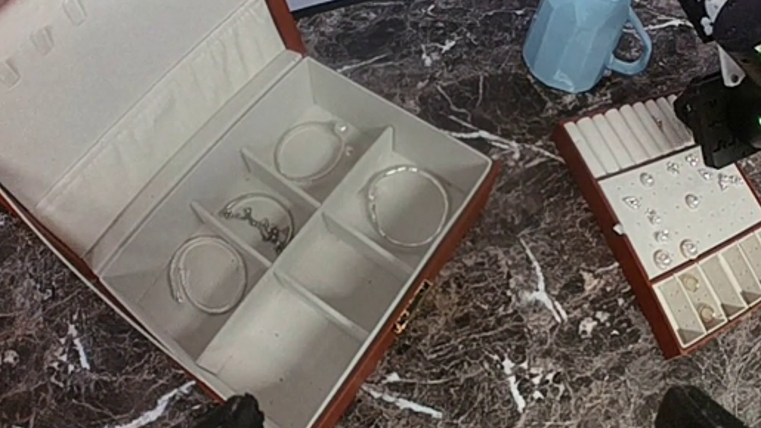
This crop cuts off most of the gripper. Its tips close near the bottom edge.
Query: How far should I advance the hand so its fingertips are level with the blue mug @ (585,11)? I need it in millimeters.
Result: Close to 344mm.
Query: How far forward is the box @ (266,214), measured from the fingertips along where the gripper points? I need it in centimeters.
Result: The box @ (266,214) is 24.9cm ahead.
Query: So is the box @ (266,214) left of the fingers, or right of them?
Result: Left.
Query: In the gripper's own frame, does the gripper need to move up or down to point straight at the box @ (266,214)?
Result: It's down.
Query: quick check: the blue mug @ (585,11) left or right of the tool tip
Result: Right, as far as I can tell.
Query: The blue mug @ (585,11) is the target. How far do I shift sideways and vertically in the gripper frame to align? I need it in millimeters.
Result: Move 103mm to the right and 36mm up.
